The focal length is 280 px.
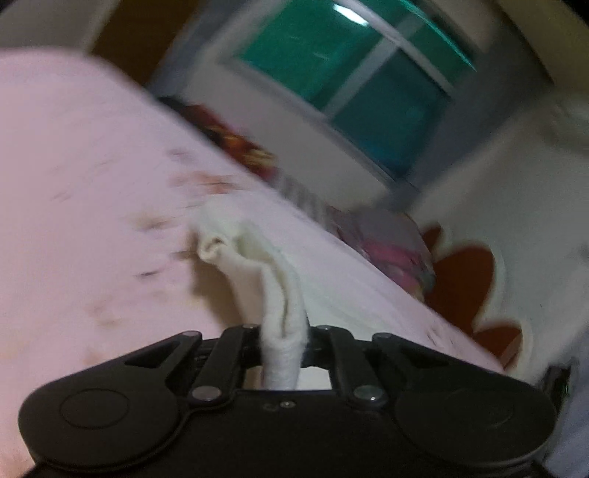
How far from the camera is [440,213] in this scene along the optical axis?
6.307 ft

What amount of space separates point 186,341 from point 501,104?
2.397 meters

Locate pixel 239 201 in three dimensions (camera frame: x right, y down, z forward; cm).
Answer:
(-7.1, -6.9, 38.2)

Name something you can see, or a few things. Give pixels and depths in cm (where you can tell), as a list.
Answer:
- white garment [279, 301]
- sheet [92, 205]: 19.0 cm

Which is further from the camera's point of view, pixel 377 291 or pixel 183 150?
pixel 377 291

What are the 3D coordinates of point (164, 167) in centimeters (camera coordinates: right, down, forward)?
(-15.7, -10.5, 31.0)

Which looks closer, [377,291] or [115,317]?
[115,317]

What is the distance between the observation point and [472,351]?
0.665m

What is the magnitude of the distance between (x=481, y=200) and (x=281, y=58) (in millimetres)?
1740

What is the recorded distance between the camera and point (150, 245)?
21.1 centimetres

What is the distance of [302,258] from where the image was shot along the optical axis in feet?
1.275

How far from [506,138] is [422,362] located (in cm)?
246.7

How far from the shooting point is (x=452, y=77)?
1470 millimetres

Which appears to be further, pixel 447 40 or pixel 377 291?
pixel 447 40

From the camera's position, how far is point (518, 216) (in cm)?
123.2

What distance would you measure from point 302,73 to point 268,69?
9.13 inches

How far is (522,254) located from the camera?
1098 mm

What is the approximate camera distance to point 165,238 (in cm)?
23.1
